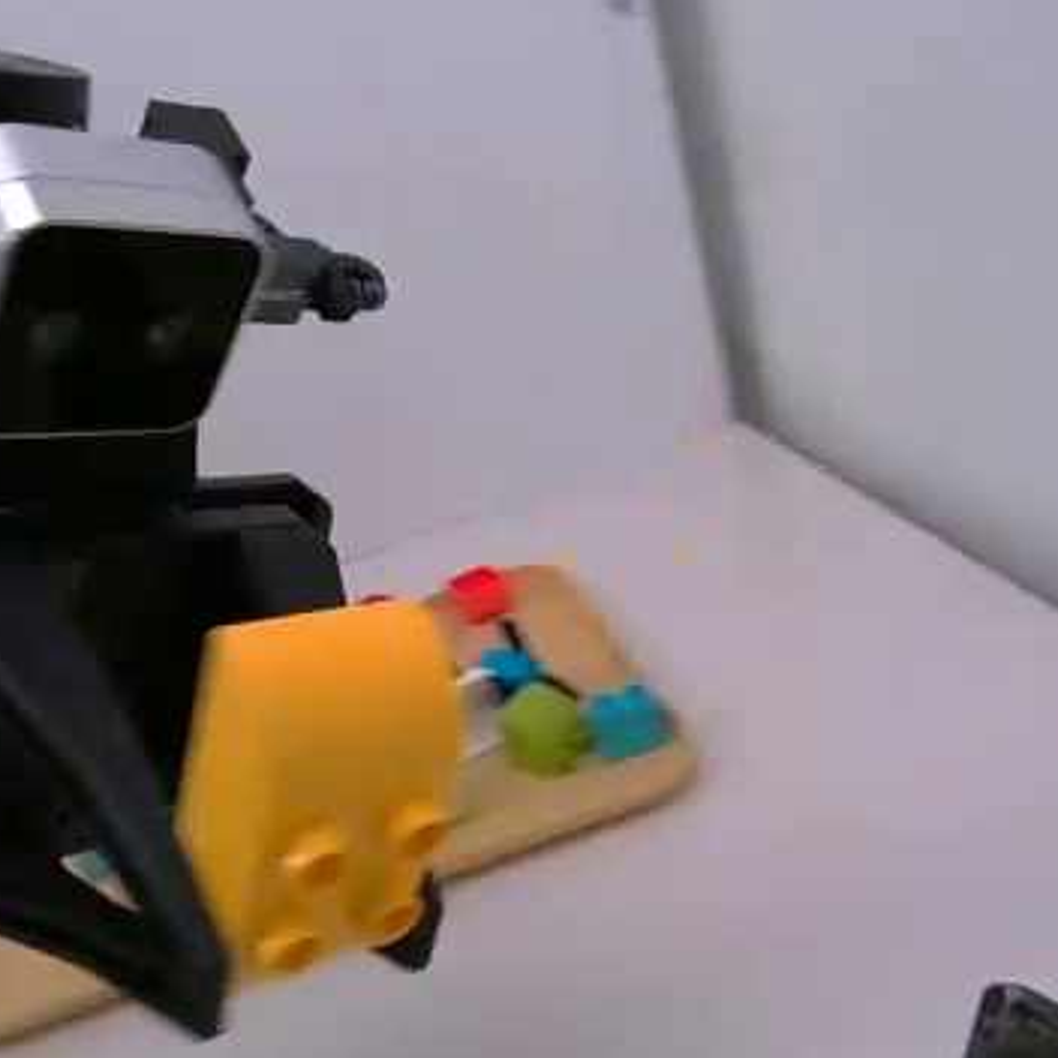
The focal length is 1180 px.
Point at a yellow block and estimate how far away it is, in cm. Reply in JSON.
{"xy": [329, 725], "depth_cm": 14.2}
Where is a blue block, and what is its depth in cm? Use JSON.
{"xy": [509, 665], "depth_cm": 61.1}
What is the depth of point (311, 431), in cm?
83.0
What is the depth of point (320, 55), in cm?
73.3
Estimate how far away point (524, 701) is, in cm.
58.3
